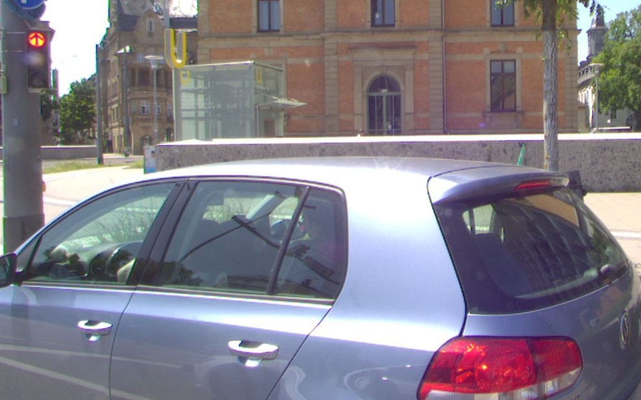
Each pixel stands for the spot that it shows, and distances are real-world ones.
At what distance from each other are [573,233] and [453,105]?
3063 cm

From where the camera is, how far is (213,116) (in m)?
25.7

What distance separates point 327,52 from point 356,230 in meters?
30.4

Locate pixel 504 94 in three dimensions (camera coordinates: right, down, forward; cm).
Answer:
(960, -526, 3206)

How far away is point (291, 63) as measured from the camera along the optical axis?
111ft

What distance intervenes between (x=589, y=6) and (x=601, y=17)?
6.4 inches

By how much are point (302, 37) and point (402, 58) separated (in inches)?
216

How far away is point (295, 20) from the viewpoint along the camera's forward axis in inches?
1331

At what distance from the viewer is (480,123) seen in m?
32.1

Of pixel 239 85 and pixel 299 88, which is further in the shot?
pixel 299 88

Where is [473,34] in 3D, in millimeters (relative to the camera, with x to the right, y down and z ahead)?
(7827, -8197, 31657)

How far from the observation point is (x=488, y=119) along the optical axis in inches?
1254

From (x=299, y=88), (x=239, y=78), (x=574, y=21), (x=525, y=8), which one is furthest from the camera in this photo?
(x=299, y=88)

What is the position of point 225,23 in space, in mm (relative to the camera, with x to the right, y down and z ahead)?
(-4972, -9040, 34612)

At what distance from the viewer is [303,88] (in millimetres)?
33992

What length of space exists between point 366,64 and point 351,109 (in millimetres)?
2331

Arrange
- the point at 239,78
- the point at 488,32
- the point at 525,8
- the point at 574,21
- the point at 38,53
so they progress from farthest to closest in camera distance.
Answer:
the point at 488,32, the point at 239,78, the point at 38,53, the point at 574,21, the point at 525,8

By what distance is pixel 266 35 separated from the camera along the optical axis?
3417cm

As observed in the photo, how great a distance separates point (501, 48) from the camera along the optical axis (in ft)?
104

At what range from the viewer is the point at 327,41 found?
3273 cm

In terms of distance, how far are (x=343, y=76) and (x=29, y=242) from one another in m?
30.2

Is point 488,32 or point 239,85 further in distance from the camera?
point 488,32

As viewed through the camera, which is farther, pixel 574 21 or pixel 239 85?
pixel 239 85
